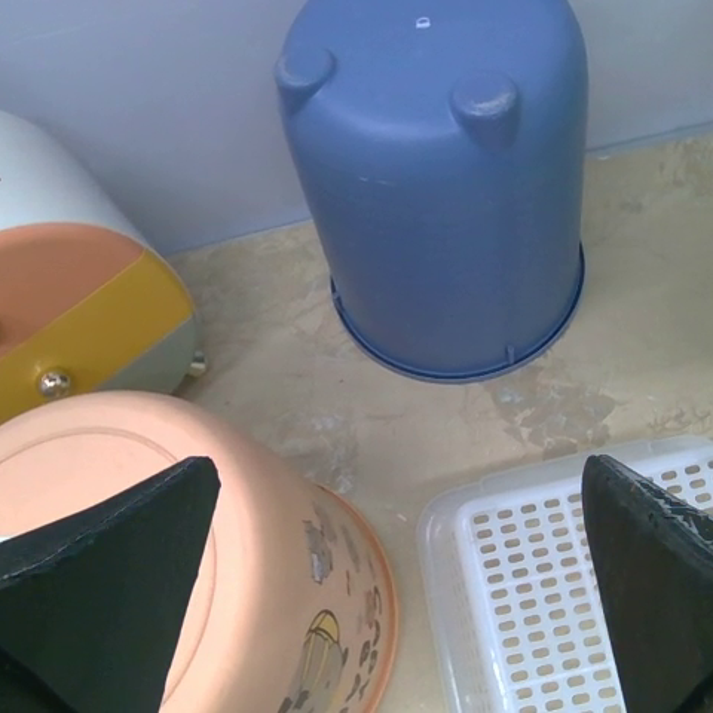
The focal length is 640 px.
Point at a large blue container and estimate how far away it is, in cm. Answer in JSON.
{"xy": [431, 88], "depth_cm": 35.9}
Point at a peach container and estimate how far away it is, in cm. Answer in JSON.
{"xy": [291, 620], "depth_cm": 29.1}
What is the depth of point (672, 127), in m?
0.676
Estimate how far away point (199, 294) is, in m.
0.645
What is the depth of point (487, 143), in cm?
35.5
